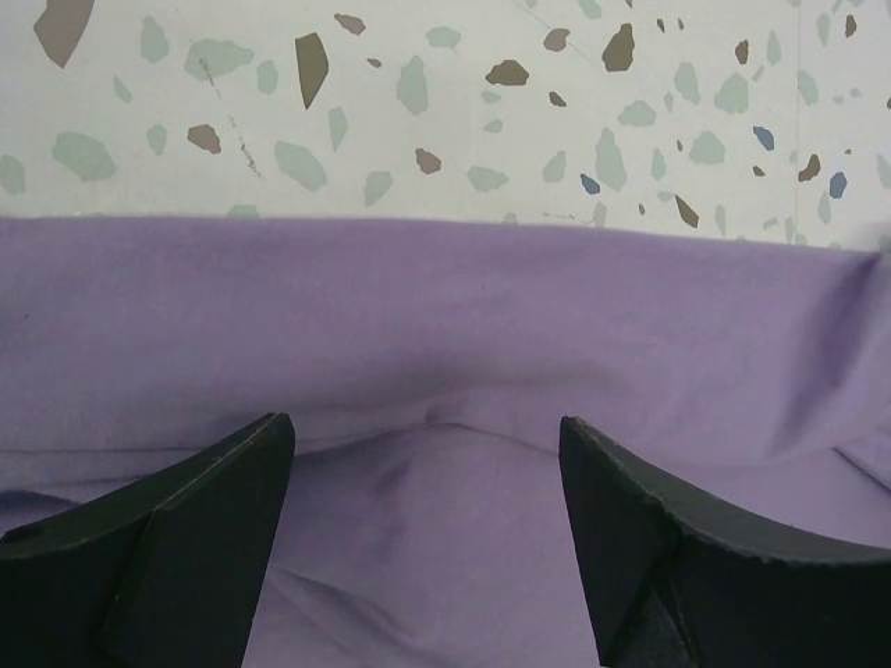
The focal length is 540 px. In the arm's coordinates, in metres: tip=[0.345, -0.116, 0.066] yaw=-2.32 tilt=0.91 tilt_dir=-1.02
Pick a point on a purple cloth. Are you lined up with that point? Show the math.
Purple cloth: pixel (425, 351)
Where the gripper would land, going straight down: (381, 407)
Gap right in the picture ≈ 0.017 m
Gap up in the picture ≈ 0.020 m
Picture right, in the arm's axes = (cos(yaw), sin(yaw)) = (cos(-2.32), sin(-2.32)) = (-0.681, -0.732)
Picture up, in the arm's axes = (-sin(yaw), cos(yaw)) = (0.732, -0.681)
Move = gap right × picture right + gap up × picture up = 0.017 × (-0.681, -0.732) + 0.020 × (0.732, -0.681) = (0.003, -0.026) m
Goal = tip + move = (0.345, -0.116) + (0.003, -0.026) = (0.348, -0.142) m
Length of the move = √(0.003² + (-0.026)²) = 0.026 m
Lined up (within 0.02 m)? 0.026 ≥ 0.02, so no
